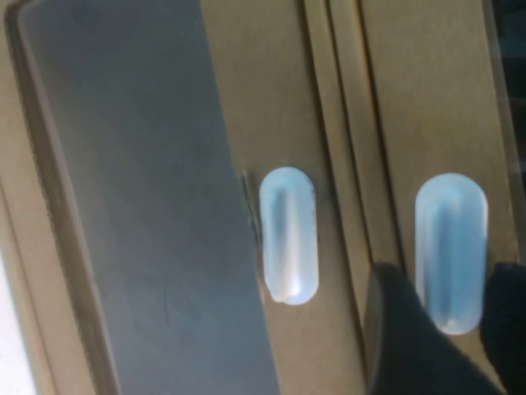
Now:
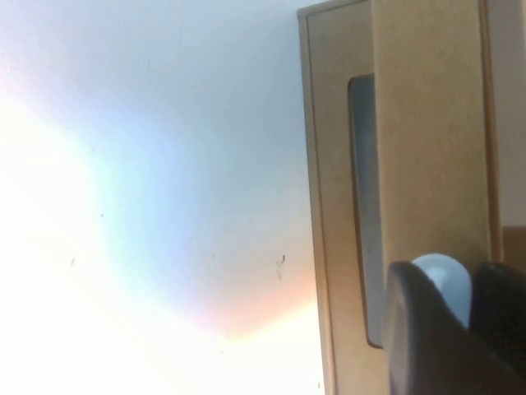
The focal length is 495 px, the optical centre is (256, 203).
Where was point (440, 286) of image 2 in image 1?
moved
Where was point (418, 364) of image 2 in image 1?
on the gripper
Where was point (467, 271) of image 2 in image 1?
moved
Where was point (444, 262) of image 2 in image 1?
moved
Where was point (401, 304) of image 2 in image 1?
on the gripper
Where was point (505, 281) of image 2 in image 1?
on the gripper
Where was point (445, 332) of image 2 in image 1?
on the gripper
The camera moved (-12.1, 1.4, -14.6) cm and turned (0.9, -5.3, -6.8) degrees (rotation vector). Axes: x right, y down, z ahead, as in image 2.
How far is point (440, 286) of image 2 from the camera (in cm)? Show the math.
Match in image 1: it moved, so can't triangulate
Depth ≈ 11.5 cm
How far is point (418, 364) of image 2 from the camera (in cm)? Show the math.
Match in image 1: it moves with the camera, so can't triangulate
Depth ≈ 6.8 cm
